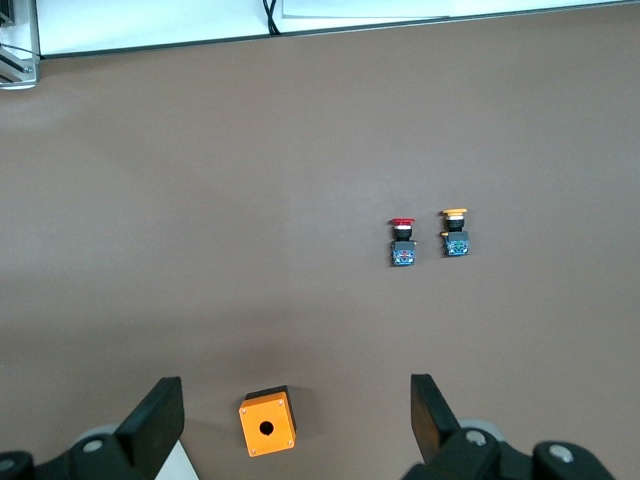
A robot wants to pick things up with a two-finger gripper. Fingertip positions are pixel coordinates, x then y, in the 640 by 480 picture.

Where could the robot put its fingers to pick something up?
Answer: [[453, 206], [454, 258]]

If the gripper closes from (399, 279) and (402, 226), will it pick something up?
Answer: No

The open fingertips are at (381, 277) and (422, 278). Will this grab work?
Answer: No

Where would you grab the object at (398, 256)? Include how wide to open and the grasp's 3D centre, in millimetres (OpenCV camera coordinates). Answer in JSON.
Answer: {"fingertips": [[385, 240], [419, 242]], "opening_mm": 56, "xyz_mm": [134, 0, 648]}

